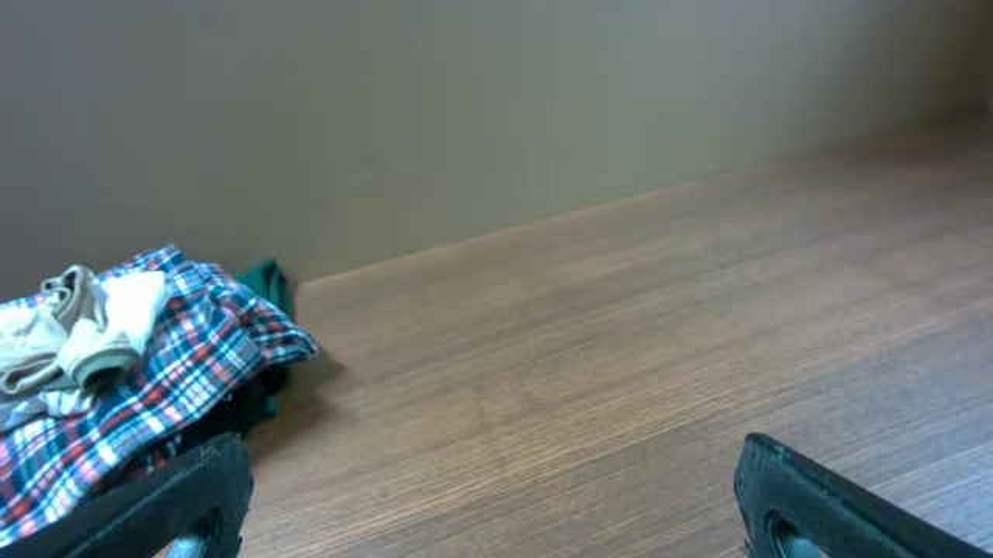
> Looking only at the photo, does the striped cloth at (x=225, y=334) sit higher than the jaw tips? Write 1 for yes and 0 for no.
1
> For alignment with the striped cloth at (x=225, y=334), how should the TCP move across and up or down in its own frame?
left by 0.185 m and down by 0.111 m
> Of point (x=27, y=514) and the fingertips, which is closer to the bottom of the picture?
point (x=27, y=514)
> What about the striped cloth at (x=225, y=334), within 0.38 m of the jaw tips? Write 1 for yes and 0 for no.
1
